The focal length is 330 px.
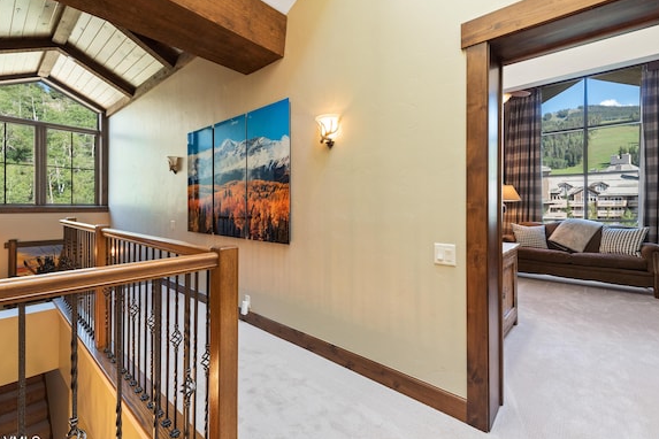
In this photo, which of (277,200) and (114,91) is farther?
(114,91)

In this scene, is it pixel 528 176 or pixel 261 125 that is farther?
pixel 528 176

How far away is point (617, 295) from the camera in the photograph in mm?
4250

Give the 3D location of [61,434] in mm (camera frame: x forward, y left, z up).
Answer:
(3790, 3147, -2530)

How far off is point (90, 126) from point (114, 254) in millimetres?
5888

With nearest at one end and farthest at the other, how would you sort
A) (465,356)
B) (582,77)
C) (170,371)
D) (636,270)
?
(465,356)
(170,371)
(636,270)
(582,77)

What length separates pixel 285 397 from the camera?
6.99 ft

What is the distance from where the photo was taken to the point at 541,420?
1886 mm

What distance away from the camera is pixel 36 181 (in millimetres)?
6071

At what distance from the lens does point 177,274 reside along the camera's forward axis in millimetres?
1271

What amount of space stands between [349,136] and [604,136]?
563 cm

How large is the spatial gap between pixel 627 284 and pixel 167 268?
554 cm

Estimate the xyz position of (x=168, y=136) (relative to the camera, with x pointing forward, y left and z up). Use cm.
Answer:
(483, 241, 125)

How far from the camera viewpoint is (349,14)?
250 centimetres

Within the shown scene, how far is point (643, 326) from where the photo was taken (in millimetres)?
3218

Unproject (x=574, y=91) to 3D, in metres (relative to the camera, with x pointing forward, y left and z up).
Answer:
(5.98, -4.45, 2.33)

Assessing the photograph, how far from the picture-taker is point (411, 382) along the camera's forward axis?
2.14m

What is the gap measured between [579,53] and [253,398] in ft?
17.4

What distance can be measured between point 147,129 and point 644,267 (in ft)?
24.4

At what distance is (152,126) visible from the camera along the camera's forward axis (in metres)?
5.24

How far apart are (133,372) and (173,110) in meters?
3.86

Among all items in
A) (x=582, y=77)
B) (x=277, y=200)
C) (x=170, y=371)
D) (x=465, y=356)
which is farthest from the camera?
(x=582, y=77)

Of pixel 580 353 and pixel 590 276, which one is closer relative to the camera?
pixel 580 353
